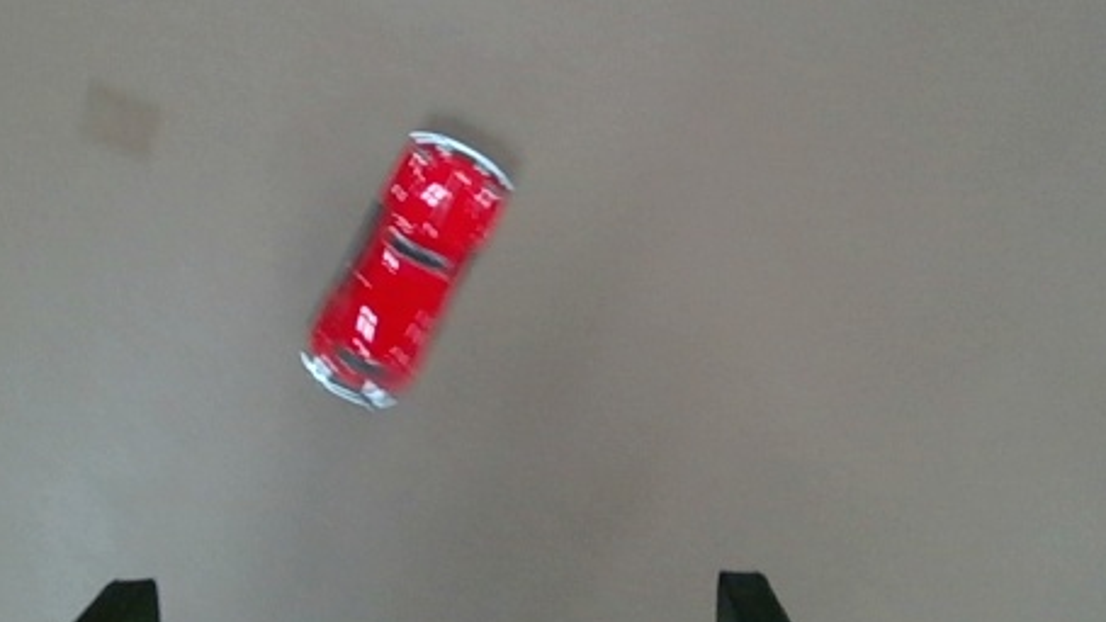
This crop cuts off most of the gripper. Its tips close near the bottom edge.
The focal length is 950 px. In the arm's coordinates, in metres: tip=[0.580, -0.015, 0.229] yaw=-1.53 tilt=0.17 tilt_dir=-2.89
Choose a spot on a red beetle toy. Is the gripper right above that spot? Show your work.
Red beetle toy: pixel (443, 193)
Spot straight below the gripper: (456, 256)
Offset right in the picture ≈ -0.004 m
Offset up in the picture ≈ 0.025 m
Picture right, in the arm's axes = (cos(yaw), sin(yaw)) = (cos(-1.53), sin(-1.53)) = (0.041, -0.999)
Picture up, in the arm's axes = (-sin(yaw), cos(yaw)) = (0.999, 0.041)
Move = offset right * picture right + offset up * picture up = -0.004 * (0.041, -0.999) + 0.025 * (0.999, 0.041) = (0.025, 0.005) m
Target = tip + move = (0.580, -0.015) + (0.025, 0.005) = (0.605, -0.010) m
Length of the move = sqrt(0.025^2 + 0.005^2) = 0.025 m
Lined up (within 0.02 m)? 0.025 >= 0.02, so no
